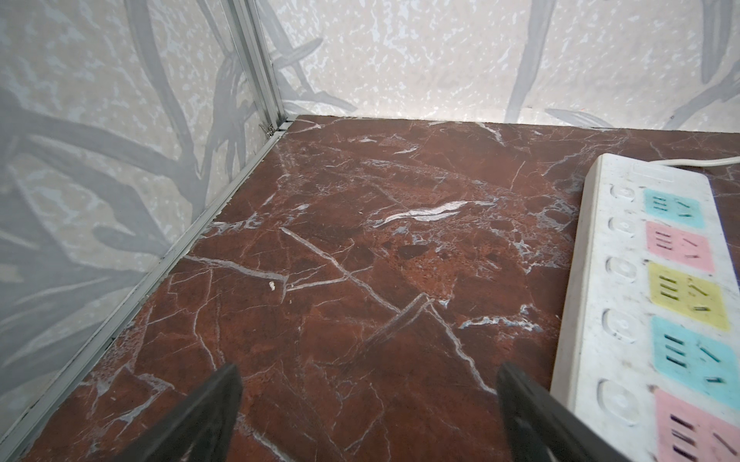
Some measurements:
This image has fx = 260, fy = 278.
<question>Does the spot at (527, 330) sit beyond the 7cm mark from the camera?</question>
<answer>Yes.</answer>
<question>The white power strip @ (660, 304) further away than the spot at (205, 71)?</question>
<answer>No.</answer>
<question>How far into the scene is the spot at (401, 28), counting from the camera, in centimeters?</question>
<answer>Close to 35.5cm.</answer>
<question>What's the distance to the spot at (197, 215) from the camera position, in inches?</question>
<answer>Maybe 13.8in.</answer>
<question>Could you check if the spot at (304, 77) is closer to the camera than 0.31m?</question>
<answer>No.</answer>
